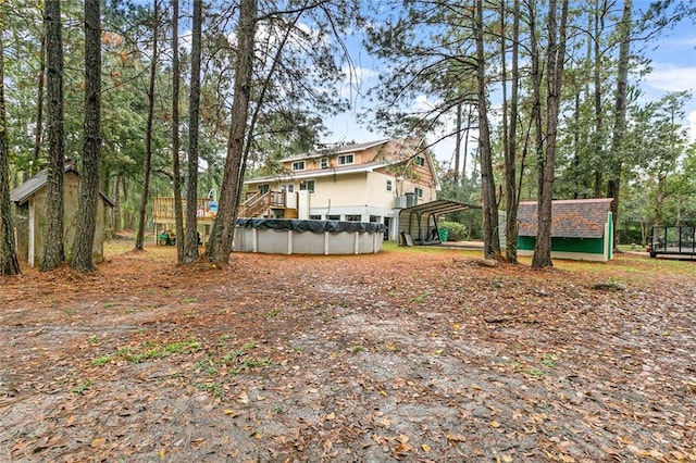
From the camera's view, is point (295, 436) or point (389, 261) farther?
point (389, 261)

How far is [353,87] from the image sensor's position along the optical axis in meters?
7.54

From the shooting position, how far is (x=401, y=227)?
2236cm

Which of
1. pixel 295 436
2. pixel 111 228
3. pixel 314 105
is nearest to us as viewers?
pixel 295 436

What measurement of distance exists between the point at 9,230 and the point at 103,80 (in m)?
9.58

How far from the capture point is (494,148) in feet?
60.8

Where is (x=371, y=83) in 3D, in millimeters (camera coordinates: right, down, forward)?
(682, -4333, 9727)

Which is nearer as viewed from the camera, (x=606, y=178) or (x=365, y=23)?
(x=365, y=23)

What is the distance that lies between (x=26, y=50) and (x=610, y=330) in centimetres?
1286

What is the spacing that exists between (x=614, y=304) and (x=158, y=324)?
703 cm

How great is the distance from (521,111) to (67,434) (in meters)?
14.4

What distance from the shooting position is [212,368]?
9.89ft

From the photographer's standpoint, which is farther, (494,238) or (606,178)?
(606,178)

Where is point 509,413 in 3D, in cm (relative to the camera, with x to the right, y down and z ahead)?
(116, 131, 239)

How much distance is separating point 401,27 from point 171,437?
10031mm

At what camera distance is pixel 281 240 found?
516 inches

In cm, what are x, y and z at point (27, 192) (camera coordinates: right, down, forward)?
(-761, -92, 791)

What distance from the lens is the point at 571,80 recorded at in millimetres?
10656

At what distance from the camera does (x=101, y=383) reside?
271cm

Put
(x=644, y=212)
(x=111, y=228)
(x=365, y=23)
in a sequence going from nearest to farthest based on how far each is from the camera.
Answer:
(x=365, y=23) < (x=111, y=228) < (x=644, y=212)

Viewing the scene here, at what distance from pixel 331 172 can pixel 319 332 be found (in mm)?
17823

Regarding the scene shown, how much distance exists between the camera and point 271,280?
746cm

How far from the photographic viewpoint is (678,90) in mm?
14344
